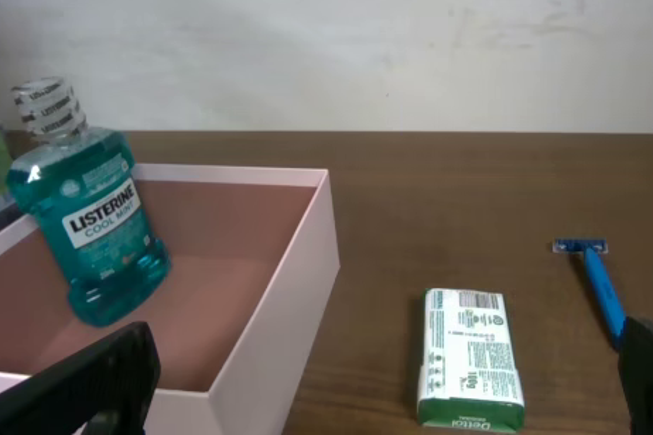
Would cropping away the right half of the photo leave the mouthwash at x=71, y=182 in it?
yes
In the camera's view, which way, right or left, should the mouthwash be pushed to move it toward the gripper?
right
